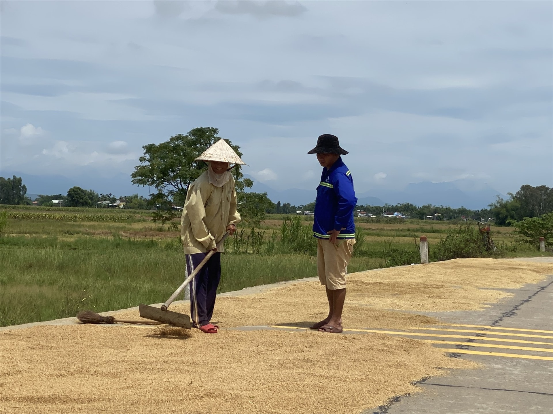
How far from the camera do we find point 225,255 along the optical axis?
20172 mm

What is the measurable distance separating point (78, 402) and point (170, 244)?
76.6 feet

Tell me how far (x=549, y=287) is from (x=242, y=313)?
25.3 ft

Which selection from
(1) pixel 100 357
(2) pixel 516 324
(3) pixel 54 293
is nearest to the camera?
(1) pixel 100 357

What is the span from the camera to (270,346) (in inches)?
238

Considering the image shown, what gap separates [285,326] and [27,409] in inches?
153

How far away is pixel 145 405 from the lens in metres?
4.10

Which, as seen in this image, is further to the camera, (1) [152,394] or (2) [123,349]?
(2) [123,349]

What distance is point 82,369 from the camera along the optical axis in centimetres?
503

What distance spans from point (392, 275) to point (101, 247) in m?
14.7

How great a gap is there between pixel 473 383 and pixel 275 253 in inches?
699

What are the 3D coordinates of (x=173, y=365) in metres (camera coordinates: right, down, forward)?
(-0.83, 1.28, 5.20)

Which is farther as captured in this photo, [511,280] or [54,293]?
[511,280]

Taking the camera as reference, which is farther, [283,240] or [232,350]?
[283,240]

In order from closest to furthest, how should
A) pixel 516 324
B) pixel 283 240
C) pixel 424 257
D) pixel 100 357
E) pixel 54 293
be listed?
pixel 100 357
pixel 516 324
pixel 54 293
pixel 424 257
pixel 283 240

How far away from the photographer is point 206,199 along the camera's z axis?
724cm

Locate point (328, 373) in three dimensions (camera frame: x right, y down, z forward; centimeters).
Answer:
(41, 130, 504)

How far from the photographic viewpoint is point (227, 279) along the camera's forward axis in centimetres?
1334

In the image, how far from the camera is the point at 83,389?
4.41m

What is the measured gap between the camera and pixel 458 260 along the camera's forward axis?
20656 millimetres

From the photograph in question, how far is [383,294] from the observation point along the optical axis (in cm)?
1106

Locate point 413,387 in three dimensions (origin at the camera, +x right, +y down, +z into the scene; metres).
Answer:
(1.01, 1.34, 4.79)

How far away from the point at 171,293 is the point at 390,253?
16056mm
